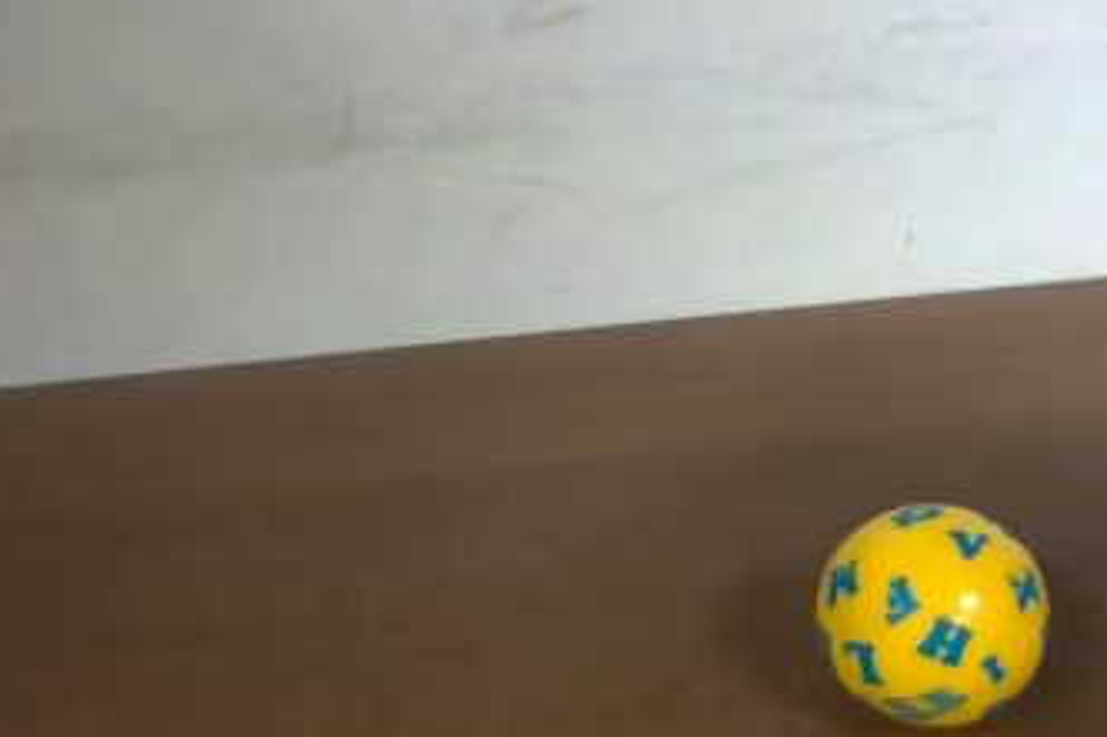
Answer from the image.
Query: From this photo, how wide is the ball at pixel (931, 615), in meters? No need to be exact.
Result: 0.07 m.
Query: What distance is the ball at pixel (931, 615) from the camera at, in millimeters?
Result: 314 mm.
